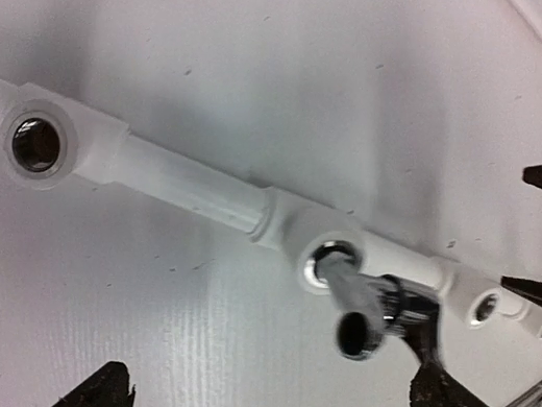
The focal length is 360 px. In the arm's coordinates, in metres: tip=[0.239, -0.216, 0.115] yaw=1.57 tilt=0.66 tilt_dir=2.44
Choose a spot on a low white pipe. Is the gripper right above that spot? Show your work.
Low white pipe: pixel (186, 183)
Where the gripper would land: (186, 300)
Error right in the image ≈ -0.004 m
Error up in the image ≈ 0.066 m
Image right, in the arm's axes = (cos(yaw), sin(yaw)) = (cos(1.57), sin(1.57)) = (0.001, 1.000)
Image up, in the arm's axes = (-sin(yaw), cos(yaw)) = (-1.000, 0.001)
Move = error right * image right + error up * image up = -0.004 * (0.001, 1.000) + 0.066 * (-1.000, 0.001) = (-0.066, -0.004) m
New position = tip + move = (0.239, -0.216) + (-0.066, -0.004) = (0.173, -0.220) m
Length of the move = sqrt((-0.066)^2 + (-0.004)^2) = 0.066 m
Lined up (within 0.02 m)? 0.066 >= 0.02, so no
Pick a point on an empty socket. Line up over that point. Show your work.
Empty socket: pixel (35, 144)
Where the gripper would land: (186, 300)
Error right in the image ≈ -0.076 m
Error up in the image ≈ 0.077 m
Image right, in the arm's axes = (cos(yaw), sin(yaw)) = (cos(1.57), sin(1.57)) = (0.001, 1.000)
Image up, in the arm's axes = (-sin(yaw), cos(yaw)) = (-1.000, 0.001)
Move = error right * image right + error up * image up = -0.076 * (0.001, 1.000) + 0.077 * (-1.000, 0.001) = (-0.077, -0.076) m
New position = tip + move = (0.239, -0.216) + (-0.077, -0.076) = (0.162, -0.292) m
Length of the move = sqrt((-0.077)^2 + (-0.076)^2) = 0.108 m
Lined up already (within 0.02 m)? 0.108 >= 0.02, so no
